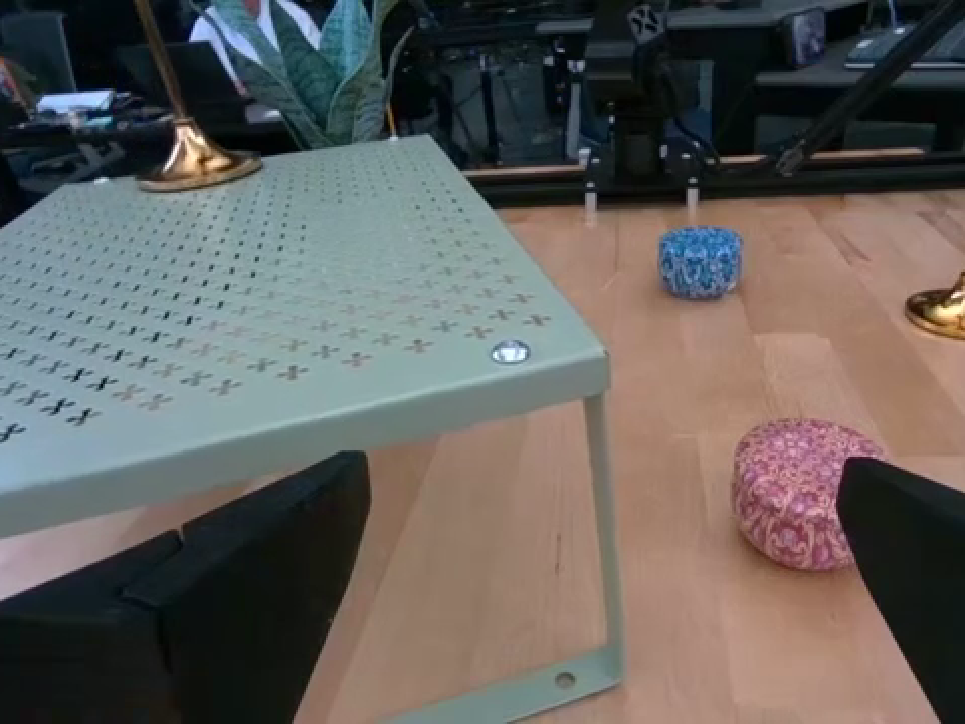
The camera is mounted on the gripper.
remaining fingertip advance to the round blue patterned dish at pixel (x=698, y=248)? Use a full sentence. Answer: The forward offset of the round blue patterned dish from the gripper's fingertips along the gripper's pointing direction is 0.393 m.
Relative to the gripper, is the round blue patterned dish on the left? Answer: No.
